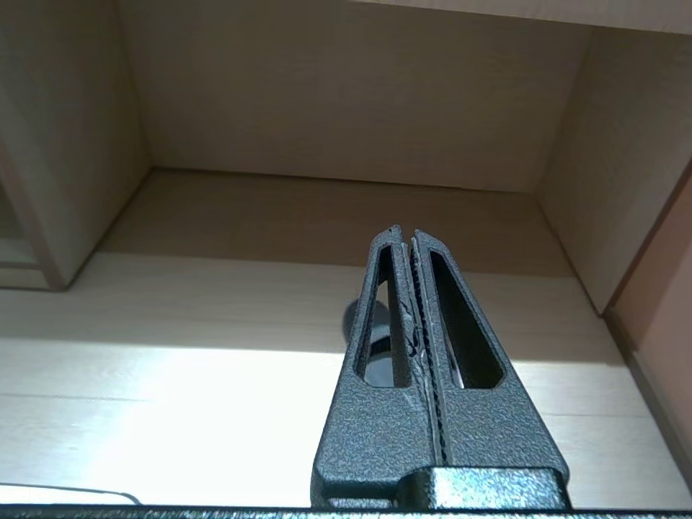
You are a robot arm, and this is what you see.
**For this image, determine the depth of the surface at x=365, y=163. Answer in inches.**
54.0 in

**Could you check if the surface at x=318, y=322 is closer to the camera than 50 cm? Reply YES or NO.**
NO

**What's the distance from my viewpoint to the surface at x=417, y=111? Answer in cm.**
127.1 cm

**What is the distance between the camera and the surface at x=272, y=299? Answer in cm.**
102.5 cm

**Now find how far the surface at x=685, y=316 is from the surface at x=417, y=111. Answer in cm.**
81.0 cm

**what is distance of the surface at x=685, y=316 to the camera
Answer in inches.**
30.8 in

